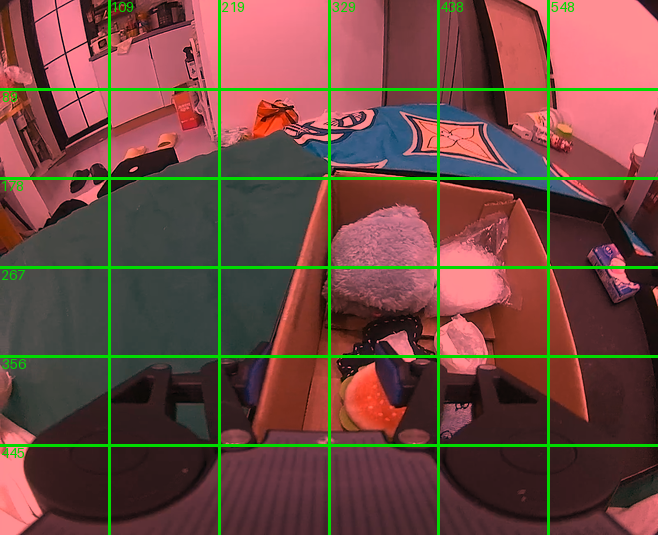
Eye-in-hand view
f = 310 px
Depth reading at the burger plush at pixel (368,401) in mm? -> 159
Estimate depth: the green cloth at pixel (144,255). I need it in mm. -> 317
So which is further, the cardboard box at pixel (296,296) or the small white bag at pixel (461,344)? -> small white bag
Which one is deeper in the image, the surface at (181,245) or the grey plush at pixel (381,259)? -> surface at (181,245)
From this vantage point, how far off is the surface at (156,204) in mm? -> 383
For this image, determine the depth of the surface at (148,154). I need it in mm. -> 1004
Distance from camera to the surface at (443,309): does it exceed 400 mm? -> no
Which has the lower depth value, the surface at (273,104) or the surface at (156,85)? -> surface at (273,104)
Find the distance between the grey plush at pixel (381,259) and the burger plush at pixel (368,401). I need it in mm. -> 82
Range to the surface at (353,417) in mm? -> 158
